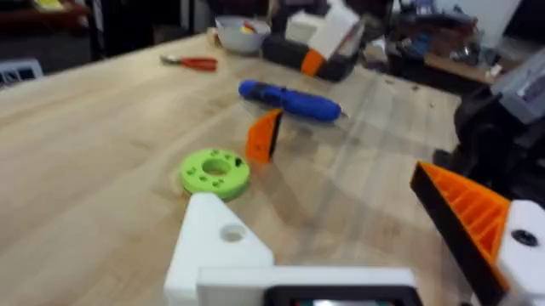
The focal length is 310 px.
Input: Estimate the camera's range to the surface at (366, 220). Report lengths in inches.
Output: 15.7 inches or so.
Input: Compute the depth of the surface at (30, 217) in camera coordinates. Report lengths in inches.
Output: 12.6 inches from the camera.
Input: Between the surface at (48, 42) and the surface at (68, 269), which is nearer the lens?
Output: Closer: the surface at (68, 269)
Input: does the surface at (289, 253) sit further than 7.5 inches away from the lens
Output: yes
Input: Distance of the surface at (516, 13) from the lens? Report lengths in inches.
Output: The camera is 84.1 inches from the surface at (516, 13).
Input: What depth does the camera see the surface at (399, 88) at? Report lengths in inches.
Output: Maybe 33.2 inches.
